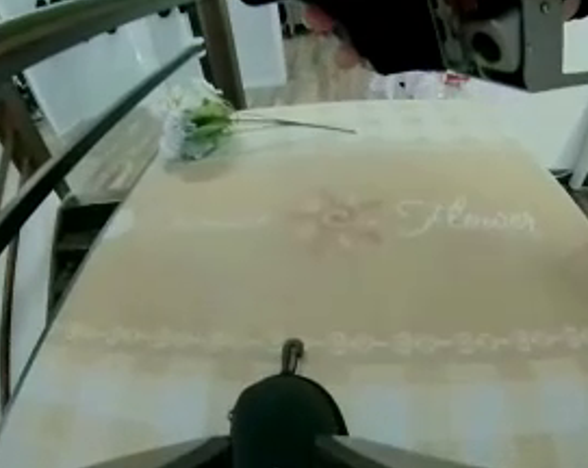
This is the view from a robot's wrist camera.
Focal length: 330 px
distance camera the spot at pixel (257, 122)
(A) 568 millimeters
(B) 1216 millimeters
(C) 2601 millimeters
A
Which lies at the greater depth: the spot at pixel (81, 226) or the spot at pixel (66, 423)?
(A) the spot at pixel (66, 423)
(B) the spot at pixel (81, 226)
B
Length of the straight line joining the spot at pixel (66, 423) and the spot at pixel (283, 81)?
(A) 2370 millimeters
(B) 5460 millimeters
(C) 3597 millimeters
C
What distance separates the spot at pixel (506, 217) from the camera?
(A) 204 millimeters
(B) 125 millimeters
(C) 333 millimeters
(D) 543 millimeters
C
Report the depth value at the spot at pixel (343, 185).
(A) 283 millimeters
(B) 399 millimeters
B
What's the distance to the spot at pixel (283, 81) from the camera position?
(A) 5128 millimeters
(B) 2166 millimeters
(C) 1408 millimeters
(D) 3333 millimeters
D
